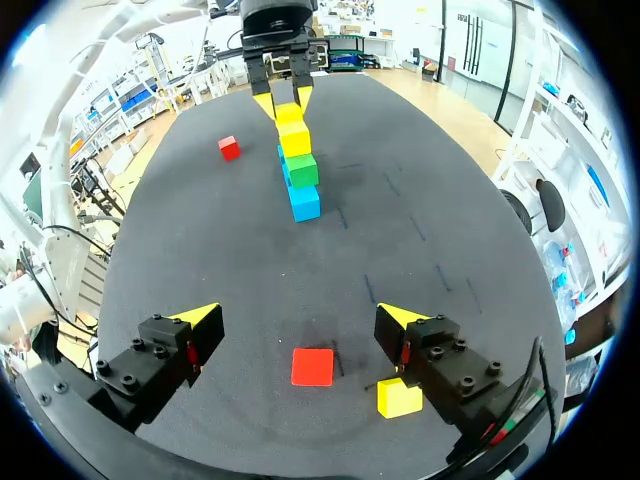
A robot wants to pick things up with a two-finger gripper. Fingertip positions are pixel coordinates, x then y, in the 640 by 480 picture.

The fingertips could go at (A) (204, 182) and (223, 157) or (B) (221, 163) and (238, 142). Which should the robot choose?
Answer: B

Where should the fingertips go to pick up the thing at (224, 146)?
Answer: [[217, 157], [244, 146]]

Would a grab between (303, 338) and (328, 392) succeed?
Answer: Yes

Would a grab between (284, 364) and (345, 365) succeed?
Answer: Yes

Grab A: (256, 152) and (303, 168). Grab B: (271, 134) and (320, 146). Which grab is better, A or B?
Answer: B

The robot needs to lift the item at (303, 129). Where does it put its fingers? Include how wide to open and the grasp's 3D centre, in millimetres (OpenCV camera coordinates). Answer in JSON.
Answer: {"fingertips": [[273, 157], [319, 148]], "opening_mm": 52, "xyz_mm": [-12, -91, 225]}

